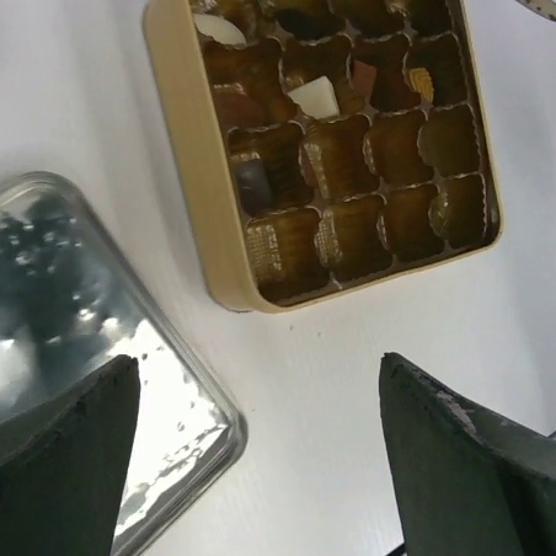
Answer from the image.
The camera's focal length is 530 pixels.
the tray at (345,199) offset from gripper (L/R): right by 2 inches
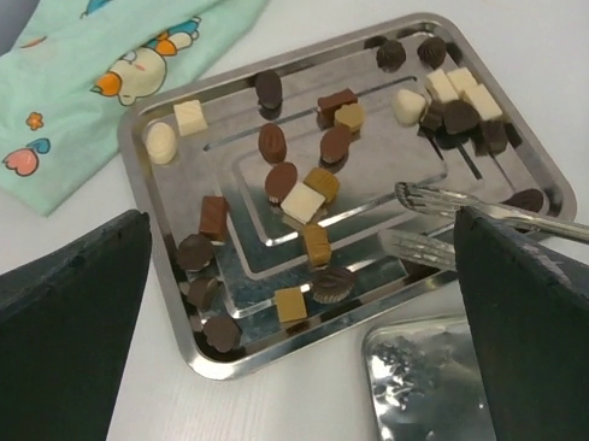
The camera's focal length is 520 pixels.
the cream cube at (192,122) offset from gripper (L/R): left by 4 inches
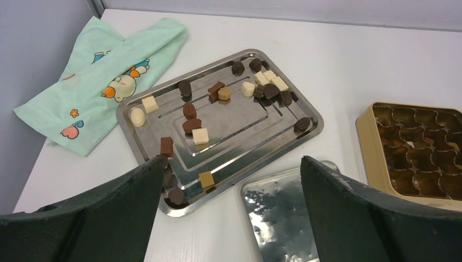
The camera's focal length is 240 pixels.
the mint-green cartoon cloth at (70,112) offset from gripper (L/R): left by 12 inches
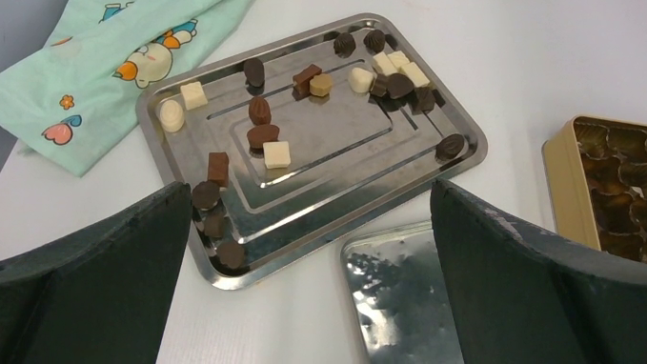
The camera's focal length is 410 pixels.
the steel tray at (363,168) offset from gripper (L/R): right by 2 inches
